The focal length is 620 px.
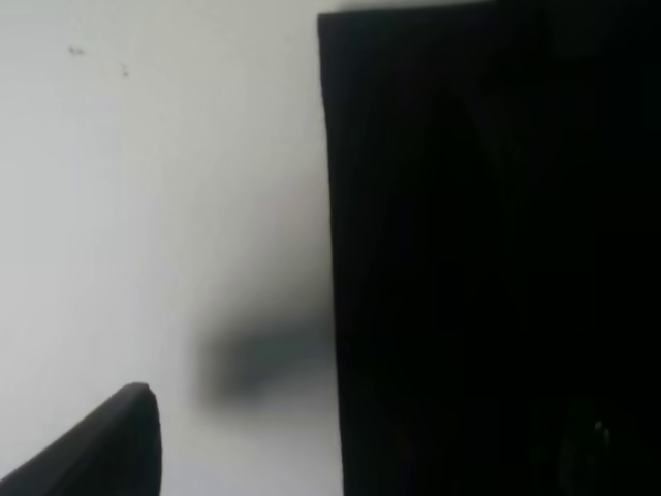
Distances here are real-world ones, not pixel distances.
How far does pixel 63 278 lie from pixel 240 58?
0.062 m

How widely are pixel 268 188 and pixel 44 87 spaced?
0.048 meters

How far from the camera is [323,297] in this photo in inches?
5.31

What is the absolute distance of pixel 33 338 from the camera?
0.144 m

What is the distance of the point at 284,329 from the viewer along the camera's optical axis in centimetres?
13.9

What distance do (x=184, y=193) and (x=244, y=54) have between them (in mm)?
31

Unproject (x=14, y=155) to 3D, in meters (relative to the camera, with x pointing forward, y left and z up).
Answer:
(0.131, 0.066, 0.020)

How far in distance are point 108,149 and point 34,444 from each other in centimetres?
7.8

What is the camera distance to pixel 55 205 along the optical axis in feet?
0.437

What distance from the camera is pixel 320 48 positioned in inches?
4.62

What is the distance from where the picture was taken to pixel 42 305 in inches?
5.56

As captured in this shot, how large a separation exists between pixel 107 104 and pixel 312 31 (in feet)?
0.142

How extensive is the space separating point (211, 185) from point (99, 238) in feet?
0.091

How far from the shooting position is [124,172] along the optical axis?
129 mm

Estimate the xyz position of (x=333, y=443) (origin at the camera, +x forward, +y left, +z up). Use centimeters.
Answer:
(14.7, 0.1, -4.5)

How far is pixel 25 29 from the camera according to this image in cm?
12.2

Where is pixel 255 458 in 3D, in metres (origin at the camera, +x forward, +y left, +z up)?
(0.150, 0.019, -0.049)

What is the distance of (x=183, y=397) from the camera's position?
0.146 meters
